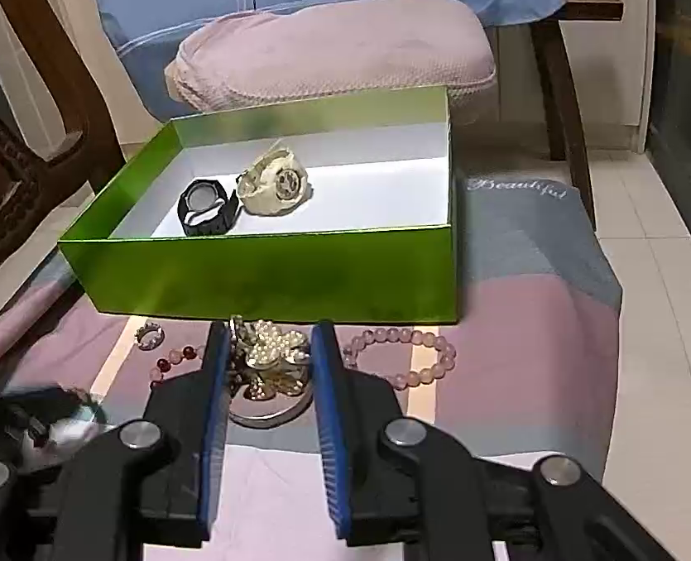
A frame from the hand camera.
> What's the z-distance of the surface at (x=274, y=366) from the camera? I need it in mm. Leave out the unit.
126
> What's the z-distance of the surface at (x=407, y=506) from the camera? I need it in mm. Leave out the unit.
73
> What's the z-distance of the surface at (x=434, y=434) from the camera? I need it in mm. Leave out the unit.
84
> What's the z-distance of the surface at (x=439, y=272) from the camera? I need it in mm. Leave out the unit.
280
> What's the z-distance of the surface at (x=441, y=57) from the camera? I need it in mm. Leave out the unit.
459
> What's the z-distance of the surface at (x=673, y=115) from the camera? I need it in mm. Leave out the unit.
981
